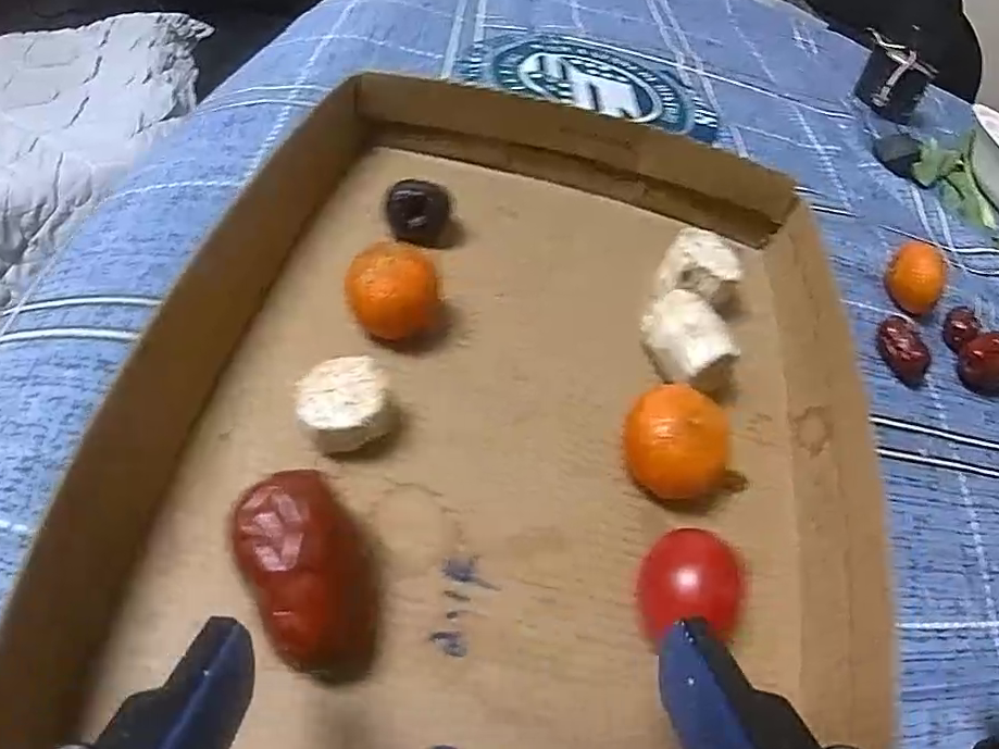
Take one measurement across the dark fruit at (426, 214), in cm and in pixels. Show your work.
Actual size ≈ 2.5 cm
Edge pixels: (383, 206), (451, 219)
Size in the image = √((451 - 383)² + (219 - 206)²) = 69 px
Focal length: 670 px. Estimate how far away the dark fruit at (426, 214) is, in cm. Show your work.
Depth = focal length · actual size / size in the image = 670 · 2.5 / 69 = 24.3 cm
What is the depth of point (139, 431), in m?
0.161
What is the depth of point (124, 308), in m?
0.198
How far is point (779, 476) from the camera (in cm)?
20.2
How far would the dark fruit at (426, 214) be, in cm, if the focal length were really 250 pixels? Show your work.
Depth = focal length · actual size / size in the image = 250 · 2.5 / 69 = 9.1 cm
